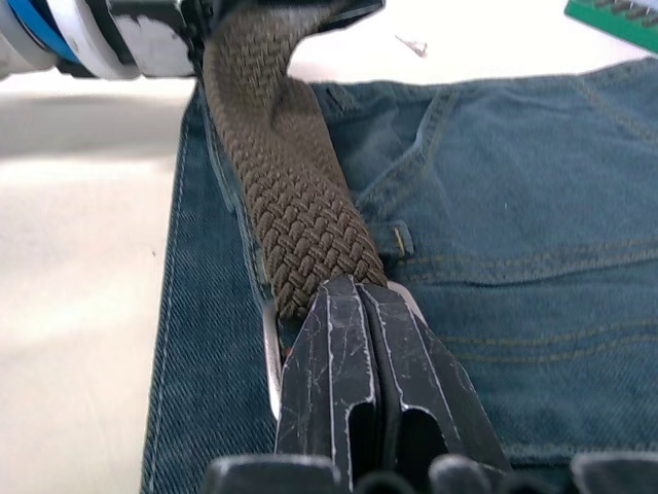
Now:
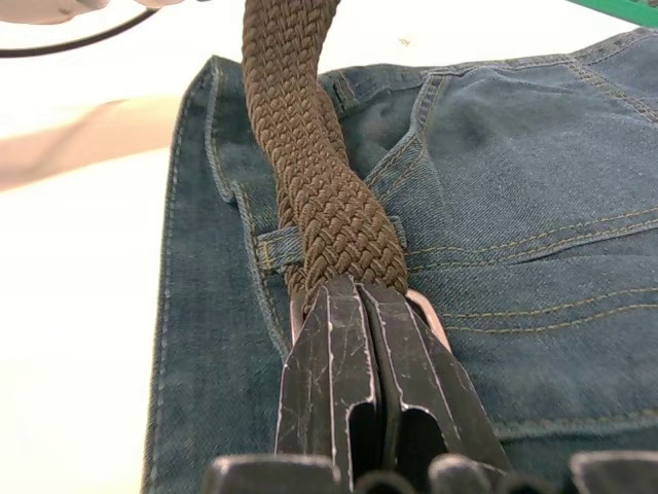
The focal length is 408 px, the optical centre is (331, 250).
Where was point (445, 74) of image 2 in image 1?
[455, 90]
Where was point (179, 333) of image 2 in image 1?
[179, 343]
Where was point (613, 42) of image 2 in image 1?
[622, 69]
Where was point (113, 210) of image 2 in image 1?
[117, 208]
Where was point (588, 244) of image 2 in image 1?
[591, 270]
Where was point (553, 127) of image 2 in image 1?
[561, 149]
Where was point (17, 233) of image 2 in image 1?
[18, 226]
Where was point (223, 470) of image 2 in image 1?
on the gripper
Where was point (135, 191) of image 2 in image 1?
[139, 190]
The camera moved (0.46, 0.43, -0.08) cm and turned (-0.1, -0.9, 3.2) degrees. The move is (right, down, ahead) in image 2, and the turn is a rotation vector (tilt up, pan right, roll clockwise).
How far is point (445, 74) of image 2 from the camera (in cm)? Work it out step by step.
Match in image 1: (455, 90)
Lens distortion: small
With the camera's turn undone = (455, 90) rotated by (0.1, 0.9, -3.2) degrees = (453, 82)
Disparity in x = 453 - 445 = 8 px, too small to triangulate
Depth by eye ≈ 24.5 cm
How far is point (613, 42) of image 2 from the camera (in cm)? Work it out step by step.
Match in image 1: (622, 69)
Lens distortion: small
With the camera's turn undone = (622, 69) rotated by (0.1, 0.9, -3.2) degrees = (621, 50)
Disparity in x = 621 - 613 = 8 px, too small to triangulate
Depth by eye ≈ 27.8 cm
